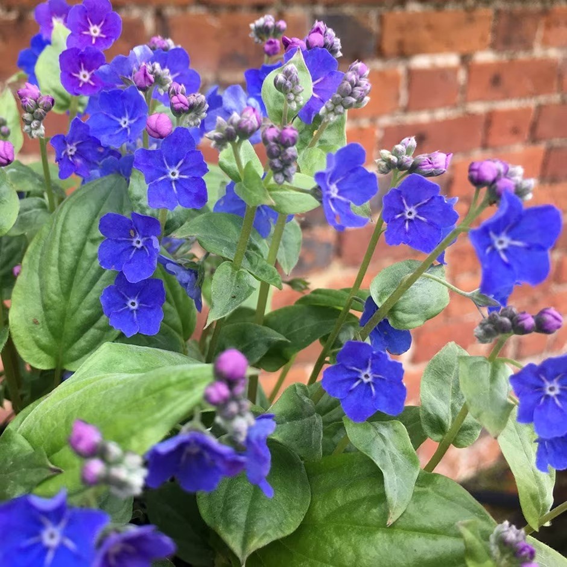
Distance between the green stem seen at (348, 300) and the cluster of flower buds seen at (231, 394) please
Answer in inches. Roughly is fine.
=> 3
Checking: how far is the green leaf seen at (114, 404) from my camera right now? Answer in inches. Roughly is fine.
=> 7
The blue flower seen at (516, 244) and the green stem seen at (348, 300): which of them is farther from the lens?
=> green stem
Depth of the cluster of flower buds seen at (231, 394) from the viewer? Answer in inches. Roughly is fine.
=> 6
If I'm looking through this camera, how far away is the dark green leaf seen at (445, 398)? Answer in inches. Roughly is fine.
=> 9
